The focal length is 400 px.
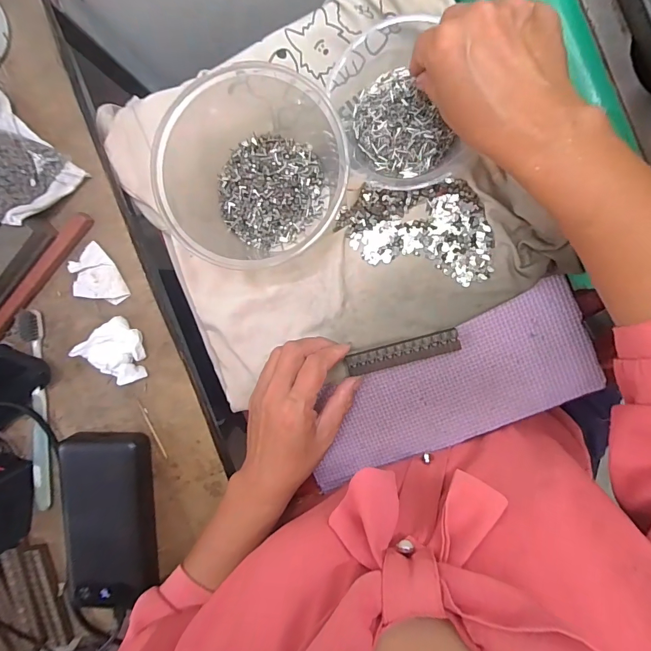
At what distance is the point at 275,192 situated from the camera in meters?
0.350

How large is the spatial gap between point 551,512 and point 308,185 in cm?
30.4

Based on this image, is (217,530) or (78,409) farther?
(78,409)

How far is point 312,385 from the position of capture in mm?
297

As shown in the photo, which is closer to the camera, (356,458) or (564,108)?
(564,108)

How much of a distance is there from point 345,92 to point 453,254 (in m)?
0.169

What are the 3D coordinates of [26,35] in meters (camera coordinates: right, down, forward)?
(-0.250, -0.242, 0.332)

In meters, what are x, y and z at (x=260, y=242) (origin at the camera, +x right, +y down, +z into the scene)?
(-0.059, -0.075, 0.362)

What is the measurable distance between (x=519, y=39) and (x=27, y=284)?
404mm

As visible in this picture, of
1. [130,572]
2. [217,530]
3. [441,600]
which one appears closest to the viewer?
[441,600]

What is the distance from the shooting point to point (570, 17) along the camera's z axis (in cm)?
26.9

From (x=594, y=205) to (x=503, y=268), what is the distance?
111 mm

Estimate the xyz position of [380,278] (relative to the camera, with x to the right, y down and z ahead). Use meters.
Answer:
(0.048, -0.041, 0.349)

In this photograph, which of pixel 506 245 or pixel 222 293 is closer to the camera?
pixel 506 245

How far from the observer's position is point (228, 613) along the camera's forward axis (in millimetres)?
243

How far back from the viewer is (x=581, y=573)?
0.693 ft

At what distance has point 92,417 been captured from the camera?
0.360 metres

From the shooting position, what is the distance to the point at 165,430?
359mm

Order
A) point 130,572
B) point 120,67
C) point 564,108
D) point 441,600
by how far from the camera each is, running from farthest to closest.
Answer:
point 120,67
point 130,572
point 564,108
point 441,600

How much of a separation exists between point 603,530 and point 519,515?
0.044 m

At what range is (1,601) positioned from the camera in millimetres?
371

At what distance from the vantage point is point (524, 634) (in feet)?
0.535

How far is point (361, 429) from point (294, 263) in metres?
0.164
